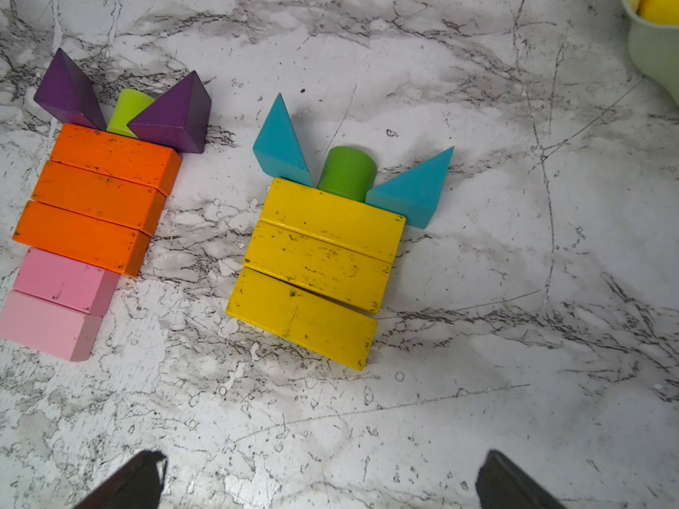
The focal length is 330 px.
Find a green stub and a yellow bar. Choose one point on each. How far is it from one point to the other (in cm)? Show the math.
Green stub: pixel (347, 177), depth ≈ 21.5 cm
Yellow bar: pixel (285, 310), depth ≈ 20.3 cm
Offset across the image ≈ 8.9 cm
Depth offset = 21.5 − 20.3 = 1.2 cm
Total distance = √(offset across the image² + depth offset²) = √(8.9² + 1.2²) = 9.0 cm
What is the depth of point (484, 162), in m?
0.227
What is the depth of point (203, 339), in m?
0.221
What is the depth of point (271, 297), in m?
0.205
